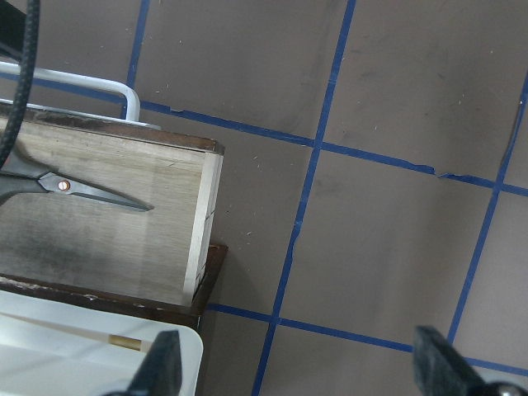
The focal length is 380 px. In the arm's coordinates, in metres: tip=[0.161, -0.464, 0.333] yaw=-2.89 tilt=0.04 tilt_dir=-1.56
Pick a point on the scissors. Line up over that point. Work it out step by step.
Scissors: pixel (22, 175)
Where the gripper would land: (274, 227)
Offset right in the image ≈ -0.222 m
Offset up in the image ≈ 0.074 m
Image right, in the arm's axes = (cos(yaw), sin(yaw)) = (cos(-2.89), sin(-2.89)) = (-0.969, -0.249)
Image up, in the arm's axes = (-sin(yaw), cos(yaw)) = (0.249, -0.969)
Move = offset right * image right + offset up * image up = -0.222 * (-0.969, -0.249) + 0.074 * (0.249, -0.969) = (0.234, -0.016) m
Goal = tip + move = (0.161, -0.464) + (0.234, -0.016) = (0.395, -0.480) m
Length of the move = sqrt(0.234^2 + (-0.016)^2) = 0.235 m
Already lined up (within 0.02 m)? 0.235 >= 0.02, so no
